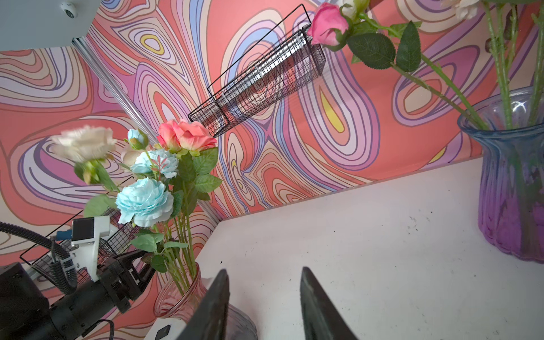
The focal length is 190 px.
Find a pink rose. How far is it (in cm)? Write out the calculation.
Pixel: (182, 135)
Opposite edges: (158, 136), (211, 136)
Apparent size = 211 − 158 = 53 px
True size ≈ 10.4 cm
Distance = focal length × true size ÷ apparent size = 190 × 10.4 ÷ 53 = 37.3 cm
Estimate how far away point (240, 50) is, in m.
0.594
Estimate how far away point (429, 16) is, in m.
0.409
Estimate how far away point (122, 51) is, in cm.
75.2
